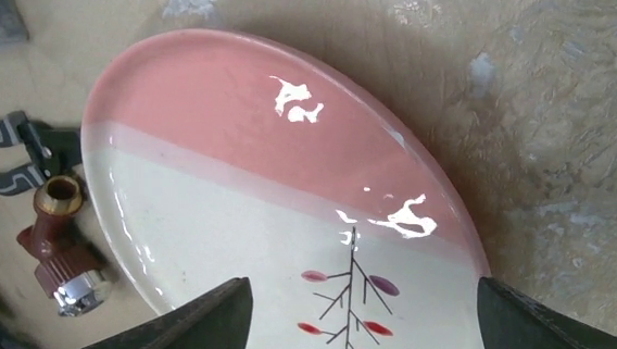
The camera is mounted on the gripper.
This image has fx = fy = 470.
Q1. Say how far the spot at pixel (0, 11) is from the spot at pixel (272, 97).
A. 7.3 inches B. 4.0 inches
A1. A

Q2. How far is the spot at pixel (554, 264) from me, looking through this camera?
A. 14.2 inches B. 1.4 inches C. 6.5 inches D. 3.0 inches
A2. C

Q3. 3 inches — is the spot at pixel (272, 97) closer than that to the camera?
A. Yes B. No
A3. B

